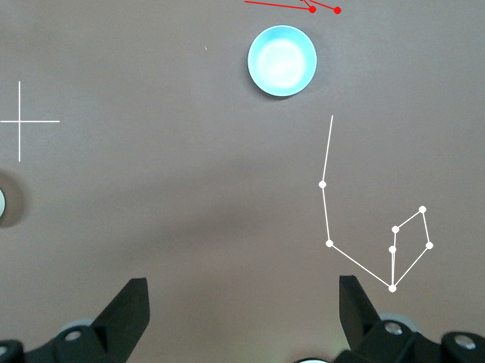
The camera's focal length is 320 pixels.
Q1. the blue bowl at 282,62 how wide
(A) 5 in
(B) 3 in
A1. (A)

